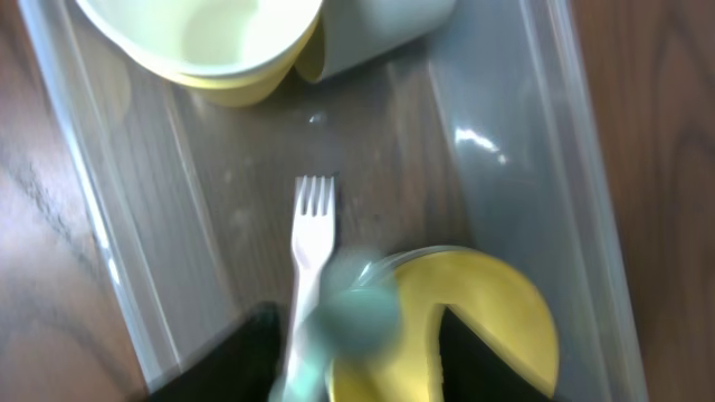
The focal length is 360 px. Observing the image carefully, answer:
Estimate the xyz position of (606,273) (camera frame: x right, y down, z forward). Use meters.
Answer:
(0.193, 0.056, 0.275)

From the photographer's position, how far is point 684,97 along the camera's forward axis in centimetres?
28.3

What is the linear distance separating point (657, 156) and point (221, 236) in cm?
32.8

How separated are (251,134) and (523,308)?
179 millimetres

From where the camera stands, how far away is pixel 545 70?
25.8cm

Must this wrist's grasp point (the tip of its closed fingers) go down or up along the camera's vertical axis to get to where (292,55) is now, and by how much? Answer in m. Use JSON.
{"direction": "up", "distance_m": 0.086}

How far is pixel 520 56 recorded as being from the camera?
0.25m

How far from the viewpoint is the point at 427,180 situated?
0.793 ft

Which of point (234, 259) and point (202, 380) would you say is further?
point (234, 259)

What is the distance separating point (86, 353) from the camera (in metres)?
0.20

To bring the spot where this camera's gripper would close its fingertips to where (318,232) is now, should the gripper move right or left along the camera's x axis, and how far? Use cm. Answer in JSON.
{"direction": "left", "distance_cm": 2.2}

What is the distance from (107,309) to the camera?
0.20 metres

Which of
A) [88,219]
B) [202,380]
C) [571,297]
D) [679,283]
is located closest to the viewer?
[202,380]

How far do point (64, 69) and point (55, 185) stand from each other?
63 mm

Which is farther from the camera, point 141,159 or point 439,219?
point 439,219

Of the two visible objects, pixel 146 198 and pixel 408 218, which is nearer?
pixel 146 198

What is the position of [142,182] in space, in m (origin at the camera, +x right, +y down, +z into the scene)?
(-0.121, -0.010, 0.205)

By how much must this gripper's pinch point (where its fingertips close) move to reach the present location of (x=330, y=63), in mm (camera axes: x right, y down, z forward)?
(-11, -99, 75)

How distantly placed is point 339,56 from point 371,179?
3.43 inches

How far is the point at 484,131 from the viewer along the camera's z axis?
0.25 m

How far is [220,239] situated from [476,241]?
0.552 ft

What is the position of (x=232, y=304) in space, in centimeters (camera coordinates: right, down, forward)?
(-7.3, 6.3, 21.8)

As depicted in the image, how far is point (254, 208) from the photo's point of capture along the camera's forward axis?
21.8 centimetres

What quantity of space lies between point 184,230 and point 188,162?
0.130 feet

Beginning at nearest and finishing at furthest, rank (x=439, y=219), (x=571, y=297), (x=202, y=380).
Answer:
(x=202, y=380)
(x=439, y=219)
(x=571, y=297)

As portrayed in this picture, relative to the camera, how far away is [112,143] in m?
0.20

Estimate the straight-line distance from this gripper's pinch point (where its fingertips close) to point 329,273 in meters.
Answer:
0.14
